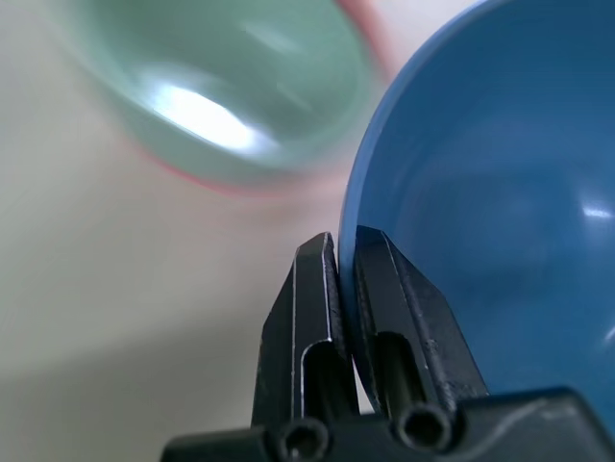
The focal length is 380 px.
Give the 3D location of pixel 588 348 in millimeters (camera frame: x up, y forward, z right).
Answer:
(-42, 133, 101)

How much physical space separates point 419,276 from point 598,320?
0.353 ft

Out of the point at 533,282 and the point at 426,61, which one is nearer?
the point at 426,61

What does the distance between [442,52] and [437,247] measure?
6.2cm

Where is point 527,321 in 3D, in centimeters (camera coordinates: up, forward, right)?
(-3.2, 13.2, 7.9)

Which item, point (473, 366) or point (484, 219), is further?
point (484, 219)

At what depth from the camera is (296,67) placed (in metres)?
0.216

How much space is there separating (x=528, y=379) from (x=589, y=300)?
0.037 m

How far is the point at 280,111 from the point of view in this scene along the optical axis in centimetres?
21.0

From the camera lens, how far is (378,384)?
63 millimetres

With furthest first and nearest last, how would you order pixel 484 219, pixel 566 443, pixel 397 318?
pixel 484 219 → pixel 397 318 → pixel 566 443

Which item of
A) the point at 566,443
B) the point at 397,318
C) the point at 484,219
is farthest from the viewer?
the point at 484,219

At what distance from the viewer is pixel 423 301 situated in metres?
0.066

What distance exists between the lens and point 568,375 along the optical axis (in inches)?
5.18

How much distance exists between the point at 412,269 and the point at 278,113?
0.525ft

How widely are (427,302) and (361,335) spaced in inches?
0.55

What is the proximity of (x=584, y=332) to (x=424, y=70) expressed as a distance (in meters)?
0.115

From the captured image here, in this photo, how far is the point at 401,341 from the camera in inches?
2.44

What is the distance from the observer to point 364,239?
0.263 ft

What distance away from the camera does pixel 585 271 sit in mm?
135

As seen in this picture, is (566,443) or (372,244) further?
(372,244)

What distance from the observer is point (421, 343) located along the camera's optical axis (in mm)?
60

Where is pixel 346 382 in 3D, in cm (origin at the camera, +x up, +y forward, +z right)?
(-2.5, 6.2, 0.7)
